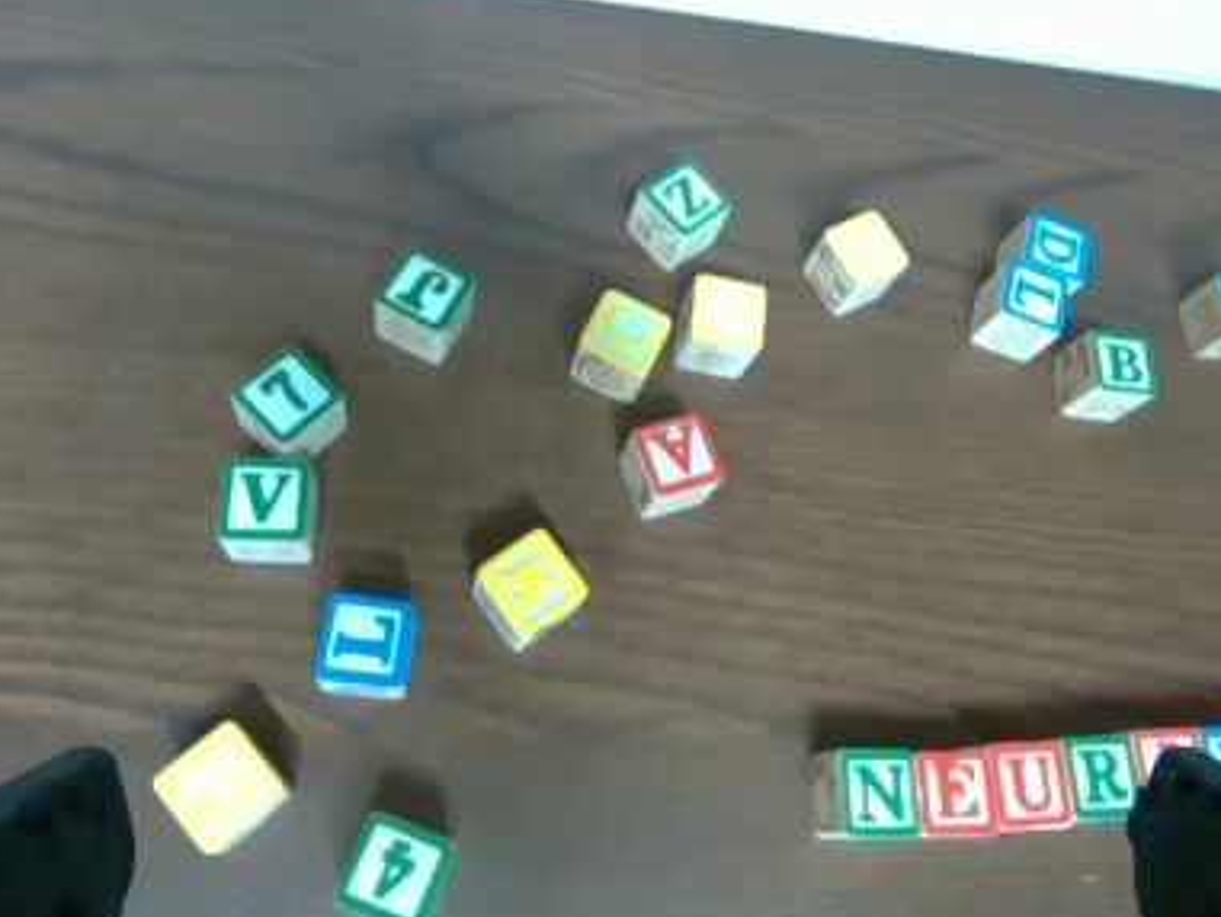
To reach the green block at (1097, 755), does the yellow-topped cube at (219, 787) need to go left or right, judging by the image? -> right
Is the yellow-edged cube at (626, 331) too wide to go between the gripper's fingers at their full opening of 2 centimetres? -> yes
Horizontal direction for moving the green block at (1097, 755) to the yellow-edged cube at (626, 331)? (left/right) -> left
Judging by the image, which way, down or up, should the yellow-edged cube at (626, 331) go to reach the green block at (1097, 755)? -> down
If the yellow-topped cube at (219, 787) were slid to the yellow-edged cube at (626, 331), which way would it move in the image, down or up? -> up
